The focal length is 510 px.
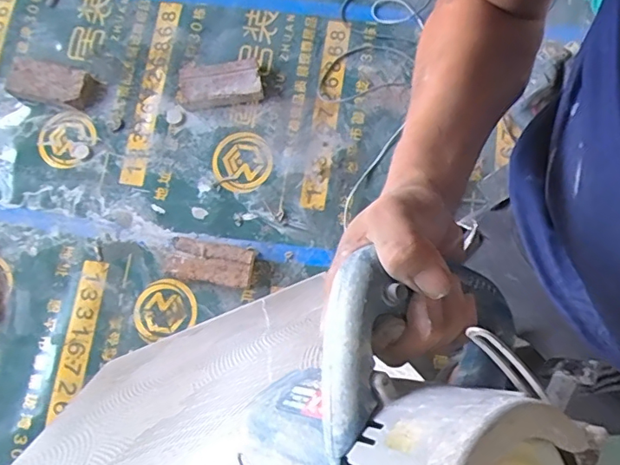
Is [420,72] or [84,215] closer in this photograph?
[420,72]

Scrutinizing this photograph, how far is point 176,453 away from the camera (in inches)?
22.63

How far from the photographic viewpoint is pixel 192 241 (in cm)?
127.7

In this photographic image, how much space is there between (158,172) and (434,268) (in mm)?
1165

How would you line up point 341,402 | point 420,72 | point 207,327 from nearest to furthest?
1. point 341,402
2. point 420,72
3. point 207,327

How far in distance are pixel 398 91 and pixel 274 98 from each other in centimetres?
34.0

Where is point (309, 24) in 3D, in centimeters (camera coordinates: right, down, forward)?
(-0.3, -59.2, 144.5)

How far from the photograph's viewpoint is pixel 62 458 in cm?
69.0

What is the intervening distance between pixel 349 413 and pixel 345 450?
0.02 meters

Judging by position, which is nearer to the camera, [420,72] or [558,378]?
[558,378]

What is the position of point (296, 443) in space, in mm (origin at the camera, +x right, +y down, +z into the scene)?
(-8, 123, 294)

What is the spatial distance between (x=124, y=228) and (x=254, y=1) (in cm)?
75.3

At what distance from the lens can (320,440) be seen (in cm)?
27.7

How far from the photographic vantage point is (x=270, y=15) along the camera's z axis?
57.41 inches

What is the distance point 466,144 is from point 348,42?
1.17 m

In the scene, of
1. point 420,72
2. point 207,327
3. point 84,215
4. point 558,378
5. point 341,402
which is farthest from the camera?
point 84,215

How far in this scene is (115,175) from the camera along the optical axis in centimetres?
133.0

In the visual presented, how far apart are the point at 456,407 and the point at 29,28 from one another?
154.4cm

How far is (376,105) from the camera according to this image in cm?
138.1

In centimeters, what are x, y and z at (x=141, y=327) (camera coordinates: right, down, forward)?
(-41.7, 23.5, 124.3)

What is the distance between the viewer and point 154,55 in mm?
1410

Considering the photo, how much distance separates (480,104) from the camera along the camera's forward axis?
0.38 meters

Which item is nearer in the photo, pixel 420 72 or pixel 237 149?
pixel 420 72
